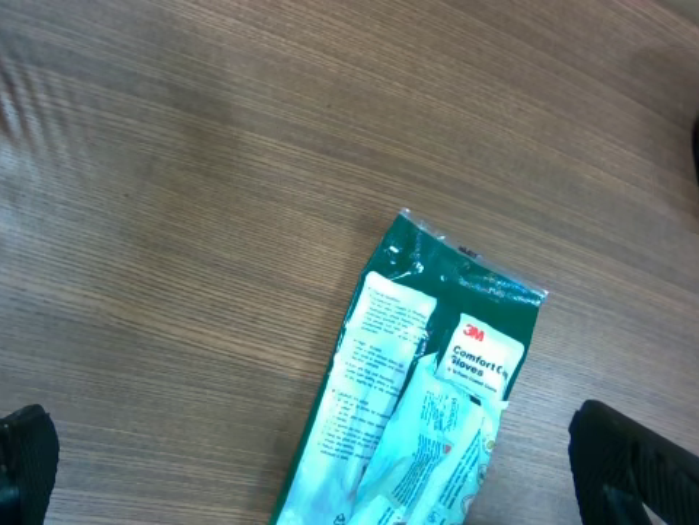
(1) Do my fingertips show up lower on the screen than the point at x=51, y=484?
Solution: no
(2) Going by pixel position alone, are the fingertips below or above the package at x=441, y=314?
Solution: below
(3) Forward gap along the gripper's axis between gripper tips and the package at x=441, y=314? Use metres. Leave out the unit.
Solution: 0.198
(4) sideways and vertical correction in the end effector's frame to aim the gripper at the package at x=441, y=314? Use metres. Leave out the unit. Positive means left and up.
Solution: [-0.078, -0.096]
